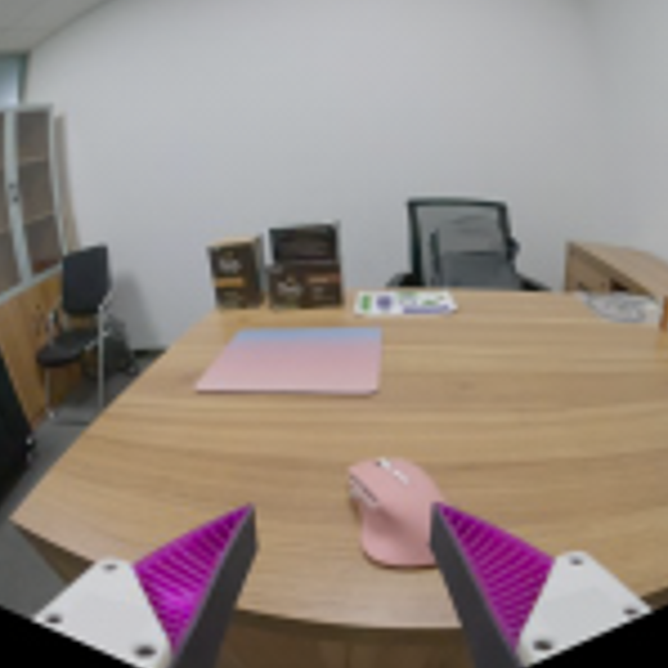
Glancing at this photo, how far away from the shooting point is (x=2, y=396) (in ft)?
4.037

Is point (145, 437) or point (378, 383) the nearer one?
point (145, 437)

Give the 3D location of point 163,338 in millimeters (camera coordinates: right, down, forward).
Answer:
(-1093, 17, 2359)

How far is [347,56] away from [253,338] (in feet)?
5.490

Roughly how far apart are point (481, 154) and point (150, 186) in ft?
5.920

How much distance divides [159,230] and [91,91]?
114.9 cm

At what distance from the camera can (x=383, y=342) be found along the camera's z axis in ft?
2.062

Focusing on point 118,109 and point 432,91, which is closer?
point 432,91

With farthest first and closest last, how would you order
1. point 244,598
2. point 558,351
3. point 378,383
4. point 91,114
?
point 91,114 > point 558,351 > point 378,383 > point 244,598

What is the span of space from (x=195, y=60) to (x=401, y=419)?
2198 millimetres

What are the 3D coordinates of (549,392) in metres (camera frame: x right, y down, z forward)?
(0.283, 0.073, 0.457)

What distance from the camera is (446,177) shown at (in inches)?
69.43

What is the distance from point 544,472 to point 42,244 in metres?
2.626

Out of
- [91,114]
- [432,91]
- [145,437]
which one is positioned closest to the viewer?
[145,437]

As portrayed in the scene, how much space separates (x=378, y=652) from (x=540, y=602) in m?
0.250

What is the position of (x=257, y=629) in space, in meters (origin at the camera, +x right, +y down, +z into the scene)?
(-0.061, 0.234, 0.242)

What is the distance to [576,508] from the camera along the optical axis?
279mm

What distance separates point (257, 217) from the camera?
78.30 inches

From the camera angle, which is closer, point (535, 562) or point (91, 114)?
point (535, 562)

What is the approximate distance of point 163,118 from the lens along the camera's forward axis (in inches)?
71.54

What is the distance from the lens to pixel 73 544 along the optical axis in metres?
0.269

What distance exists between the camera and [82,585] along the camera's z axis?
0.072 meters

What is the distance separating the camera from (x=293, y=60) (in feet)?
5.326
